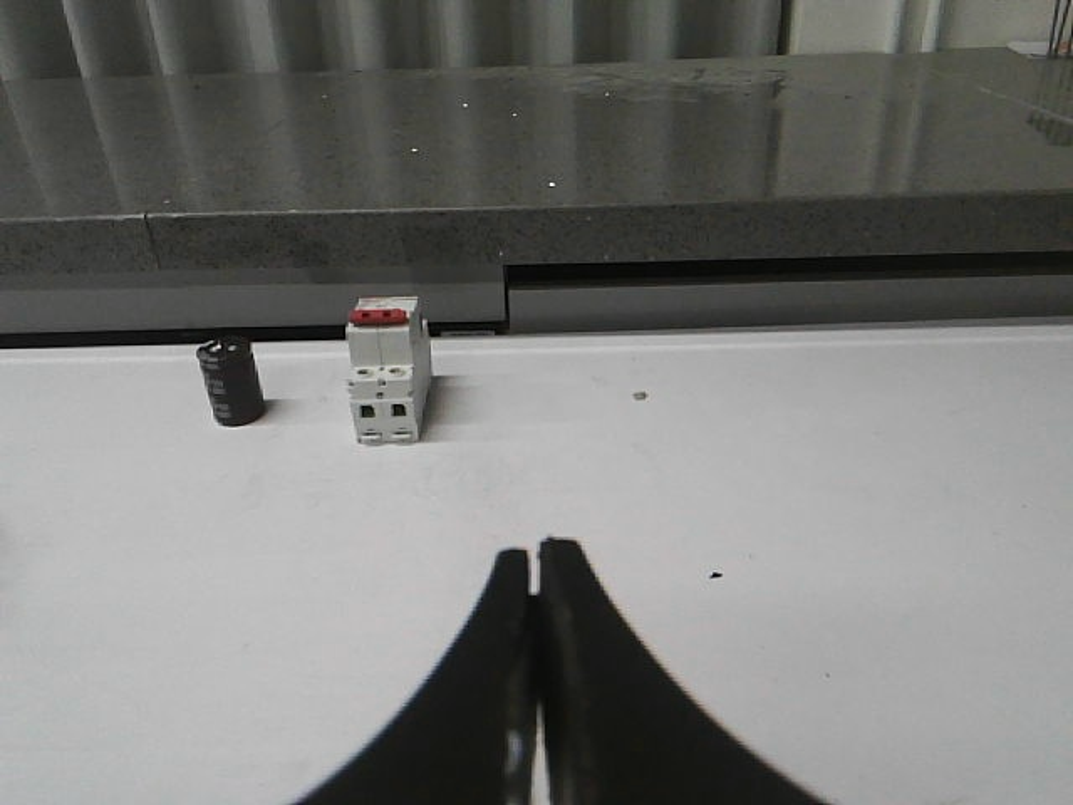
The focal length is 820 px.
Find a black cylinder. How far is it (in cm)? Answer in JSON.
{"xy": [225, 359], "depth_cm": 47.4}
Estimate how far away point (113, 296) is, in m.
0.570
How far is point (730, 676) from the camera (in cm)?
31.9
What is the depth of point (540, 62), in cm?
106.7
